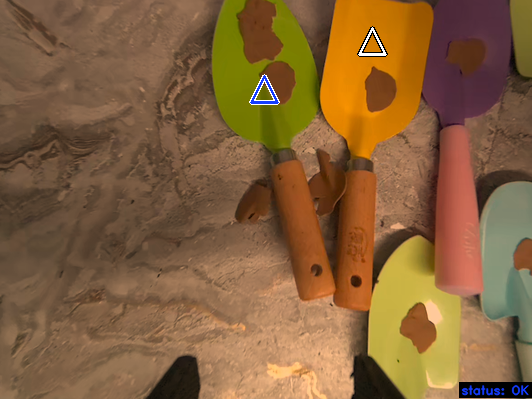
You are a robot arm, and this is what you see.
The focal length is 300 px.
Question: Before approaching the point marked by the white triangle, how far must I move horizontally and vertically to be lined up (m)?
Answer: Right 0.064 meters, up 0.087 meters.

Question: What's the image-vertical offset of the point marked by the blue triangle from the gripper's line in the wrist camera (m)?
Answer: Up 0.060 meters.

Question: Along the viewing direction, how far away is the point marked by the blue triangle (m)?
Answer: Approx. 0.211 meters.

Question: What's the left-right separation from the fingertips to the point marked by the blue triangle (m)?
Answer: Left 0.010 meters.

